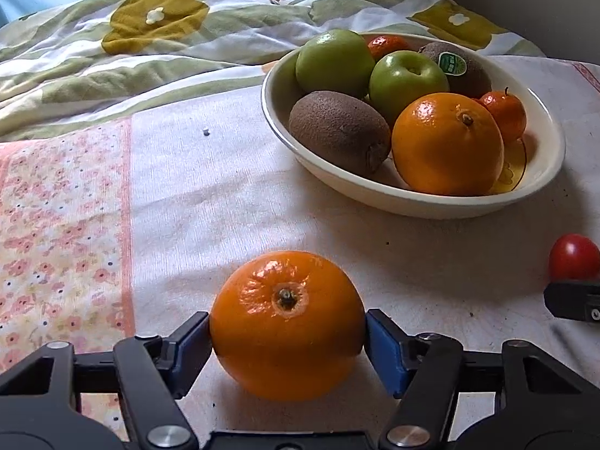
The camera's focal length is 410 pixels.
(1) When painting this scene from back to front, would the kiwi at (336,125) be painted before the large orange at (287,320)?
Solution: yes
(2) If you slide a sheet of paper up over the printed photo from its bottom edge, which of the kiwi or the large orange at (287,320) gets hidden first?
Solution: the large orange
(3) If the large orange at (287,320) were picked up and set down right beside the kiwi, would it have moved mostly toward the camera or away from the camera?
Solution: away from the camera
